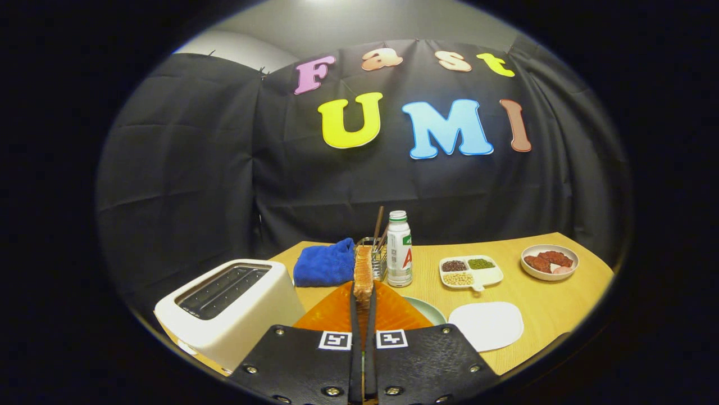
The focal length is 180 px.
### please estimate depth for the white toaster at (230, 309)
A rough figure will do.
11 cm

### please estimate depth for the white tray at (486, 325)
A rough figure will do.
20 cm

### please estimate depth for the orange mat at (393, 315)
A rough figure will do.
9 cm

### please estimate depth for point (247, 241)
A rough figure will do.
91 cm

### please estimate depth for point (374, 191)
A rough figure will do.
76 cm

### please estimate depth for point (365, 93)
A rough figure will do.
71 cm

